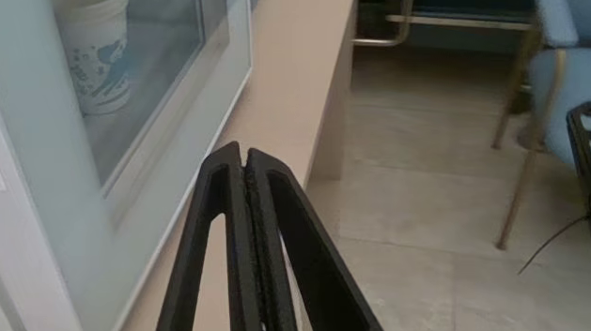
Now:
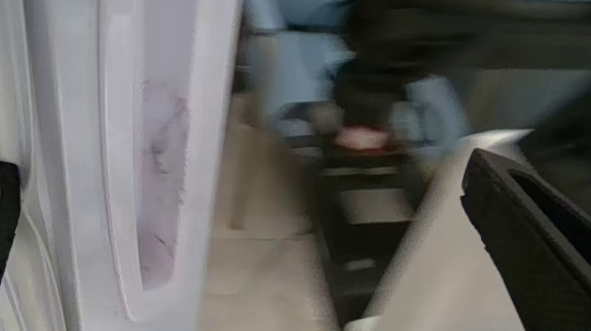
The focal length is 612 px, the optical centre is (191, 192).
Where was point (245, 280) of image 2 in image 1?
[505, 300]
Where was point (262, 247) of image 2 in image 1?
[529, 269]
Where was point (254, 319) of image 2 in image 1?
out of view
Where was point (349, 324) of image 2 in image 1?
out of view
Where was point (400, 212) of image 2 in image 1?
out of view
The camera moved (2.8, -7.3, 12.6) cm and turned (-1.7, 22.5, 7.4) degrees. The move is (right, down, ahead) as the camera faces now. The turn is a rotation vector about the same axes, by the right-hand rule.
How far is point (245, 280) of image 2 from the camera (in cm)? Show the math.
Same point in image 1: (505, 300)
Lens distortion: small
With the camera's turn undone = (505, 300) rotated by (1.7, -22.5, -7.4) degrees = (249, 248)
Parallax in y = 248 - 280 = -32 px
Pixels from centre = 248 - 192 = 56 px
Depth = (focal length * move down - pixels from centre * move ahead) / parallax = (612 * (-7.3) - 56 * 12.6) / (-32) = (-4467.6 - 705.6) / (-32) = -5173.2 / (-32) = 161.7 cm
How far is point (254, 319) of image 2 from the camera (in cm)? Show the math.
Same point in image 1: out of view, so can't triangulate
Estimated depth ~ 153.2 cm
